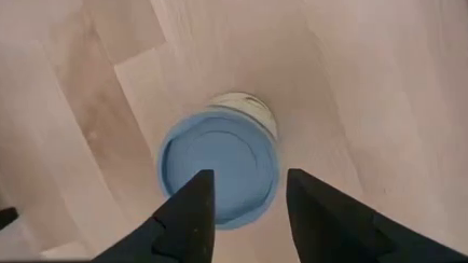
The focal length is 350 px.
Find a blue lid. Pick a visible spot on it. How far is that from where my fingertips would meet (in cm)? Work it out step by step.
Where the fingertips would meet: at (254, 189), depth ~ 10.9 cm
Blue lid: at (218, 141), depth ~ 18.2 cm
Forward = object depth - fingertip depth = 18.2 - 10.9 = 7.3 cm
Right of the fingertips ~ -1.2 cm
Down from the fingertips ~ -1.2 cm
Total distance = sqrt(forward**2 + right**2 + down**2) = sqrt(7.3**2 + (-1.2)**2 + (-1.2)**2) = 7.5 cm
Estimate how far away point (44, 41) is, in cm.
26.9
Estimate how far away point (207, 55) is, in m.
0.25
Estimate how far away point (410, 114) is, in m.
0.24
